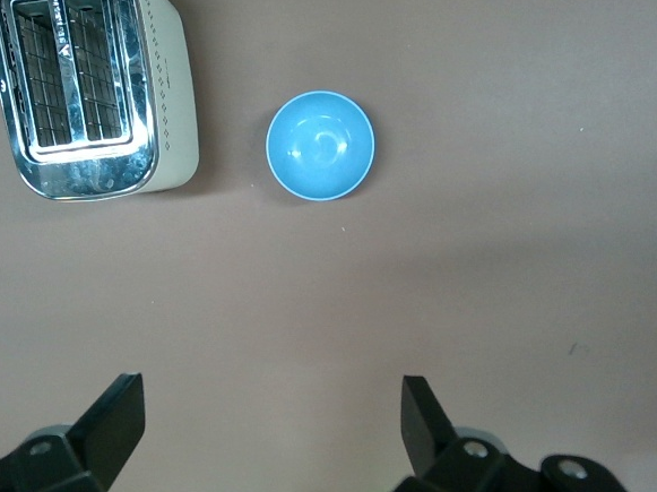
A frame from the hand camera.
(1) In the gripper frame, how far must I translate up or down so I'm aligned with the toaster? Answer in inches.
Solution: You need 8.8 in up.
(2) How far away from the viewer does the toaster sit? Answer in inches.
Solution: Around 17.1 in.
(3) How far to the side of the end effector does the toaster lie? Answer in inches.
Solution: It comes to 7.9 in to the left.
